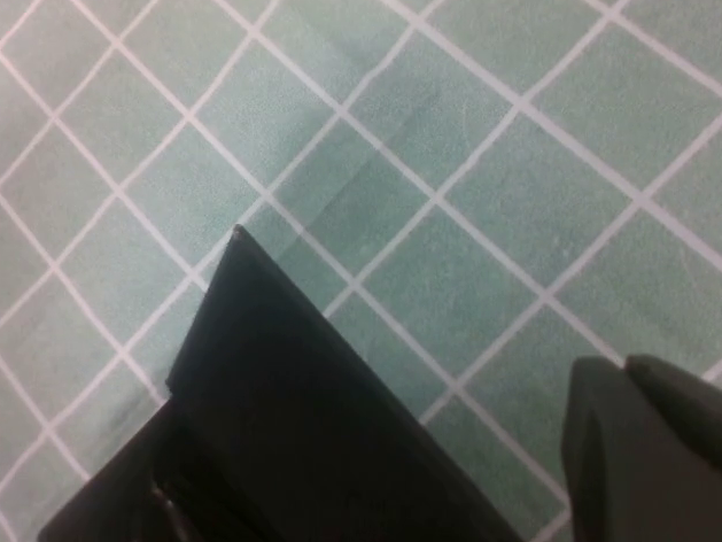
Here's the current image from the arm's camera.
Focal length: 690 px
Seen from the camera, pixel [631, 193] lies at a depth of 21.4cm.
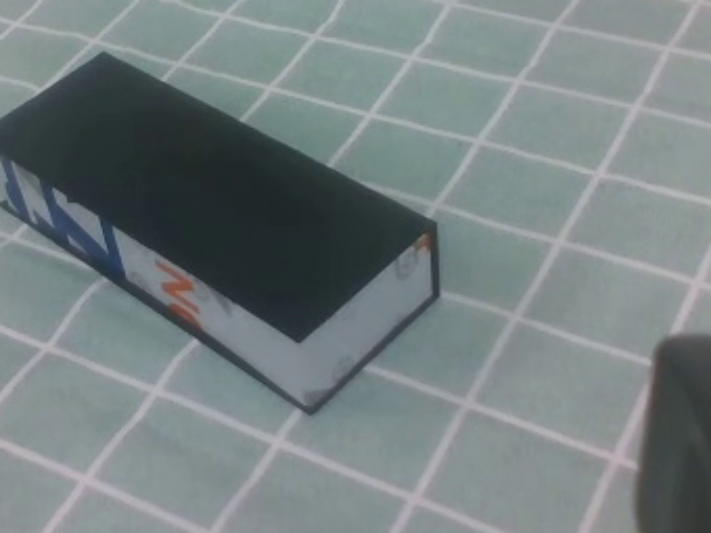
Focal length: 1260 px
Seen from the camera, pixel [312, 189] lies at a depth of 44.0cm.
